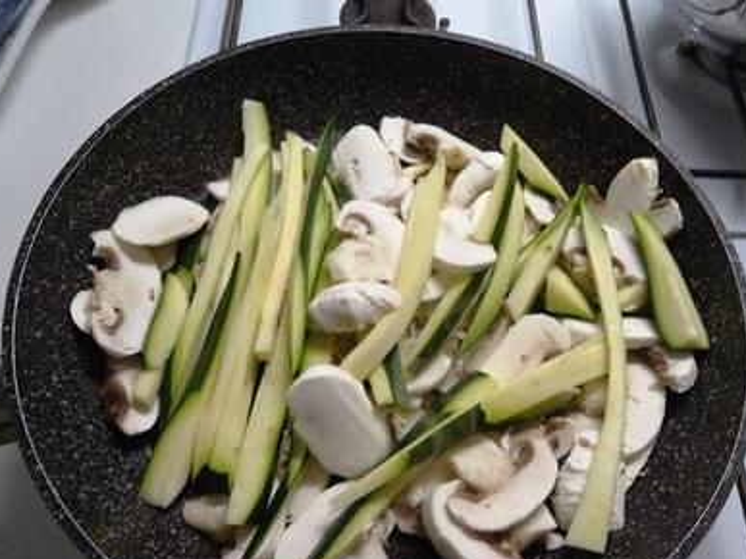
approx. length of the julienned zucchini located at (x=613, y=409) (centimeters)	12.2
